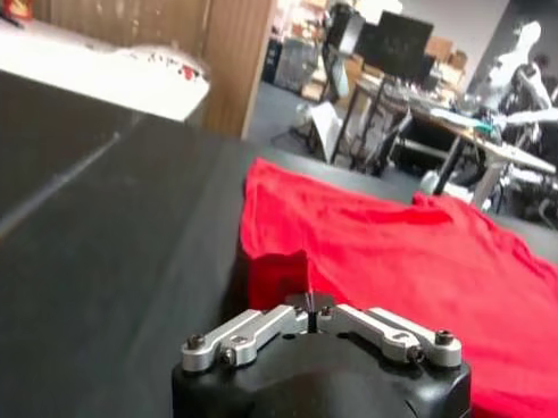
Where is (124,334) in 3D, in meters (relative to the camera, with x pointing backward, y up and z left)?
(-0.259, -0.086, 0.106)

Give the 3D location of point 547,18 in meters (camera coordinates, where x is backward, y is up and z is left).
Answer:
(-5.924, 3.126, -4.413)

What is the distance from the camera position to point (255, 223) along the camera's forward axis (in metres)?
0.440

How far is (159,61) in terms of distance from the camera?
0.990 meters

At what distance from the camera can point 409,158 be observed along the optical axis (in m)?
4.152

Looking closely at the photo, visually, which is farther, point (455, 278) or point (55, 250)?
point (455, 278)

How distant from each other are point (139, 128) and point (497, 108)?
2954mm

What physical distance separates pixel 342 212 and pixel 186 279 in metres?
0.272

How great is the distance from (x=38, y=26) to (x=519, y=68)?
9.254 ft

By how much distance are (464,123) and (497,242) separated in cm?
156.5

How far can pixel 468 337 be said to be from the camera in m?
0.353

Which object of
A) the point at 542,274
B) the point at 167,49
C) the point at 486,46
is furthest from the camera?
the point at 486,46

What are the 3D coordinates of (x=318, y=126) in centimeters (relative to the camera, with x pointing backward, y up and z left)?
(-333.1, 73.4, -35.7)

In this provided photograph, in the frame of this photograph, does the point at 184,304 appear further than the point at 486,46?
No

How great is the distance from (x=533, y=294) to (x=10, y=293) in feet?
1.880

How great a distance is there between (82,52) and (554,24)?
7532 mm

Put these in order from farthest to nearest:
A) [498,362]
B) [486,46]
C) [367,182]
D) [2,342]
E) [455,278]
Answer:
[486,46] → [367,182] → [455,278] → [498,362] → [2,342]

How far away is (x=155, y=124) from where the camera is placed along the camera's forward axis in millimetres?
635

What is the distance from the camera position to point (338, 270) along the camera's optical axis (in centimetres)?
40.2

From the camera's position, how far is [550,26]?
5.951 meters

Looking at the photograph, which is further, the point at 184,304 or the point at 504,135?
the point at 504,135

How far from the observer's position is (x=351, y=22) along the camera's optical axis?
9.419ft

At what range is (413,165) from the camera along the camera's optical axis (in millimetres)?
4179
